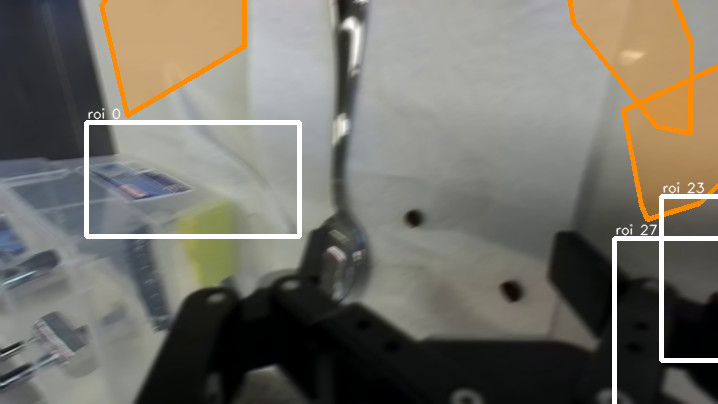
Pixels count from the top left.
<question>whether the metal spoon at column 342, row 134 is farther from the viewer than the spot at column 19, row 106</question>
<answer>No</answer>
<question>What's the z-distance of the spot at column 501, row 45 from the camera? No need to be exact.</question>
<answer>Around 155 mm</answer>
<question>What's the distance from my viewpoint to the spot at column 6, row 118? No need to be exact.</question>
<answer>Around 1116 mm</answer>
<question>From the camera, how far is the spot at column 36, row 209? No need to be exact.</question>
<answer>Around 229 mm</answer>
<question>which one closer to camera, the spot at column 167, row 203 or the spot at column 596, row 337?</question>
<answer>The spot at column 596, row 337</answer>
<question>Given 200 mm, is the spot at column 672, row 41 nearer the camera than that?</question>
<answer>Yes</answer>
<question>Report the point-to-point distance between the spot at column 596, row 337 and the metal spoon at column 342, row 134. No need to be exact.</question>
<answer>Around 140 mm</answer>
